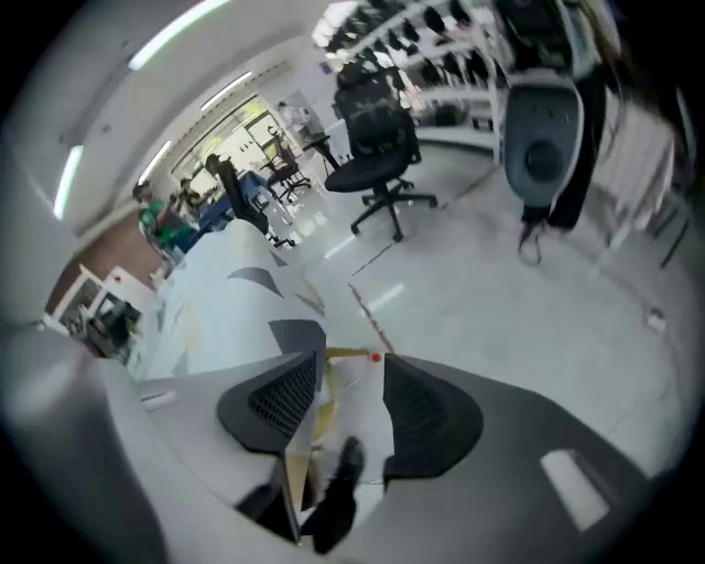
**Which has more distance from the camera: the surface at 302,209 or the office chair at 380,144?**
the surface at 302,209

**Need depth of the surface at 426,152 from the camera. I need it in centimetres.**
164.8 centimetres

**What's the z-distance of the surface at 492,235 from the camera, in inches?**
31.7 inches

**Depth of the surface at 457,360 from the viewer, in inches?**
23.4 inches

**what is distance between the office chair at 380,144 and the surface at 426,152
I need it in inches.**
43.9 inches

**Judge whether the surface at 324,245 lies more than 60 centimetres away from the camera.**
yes

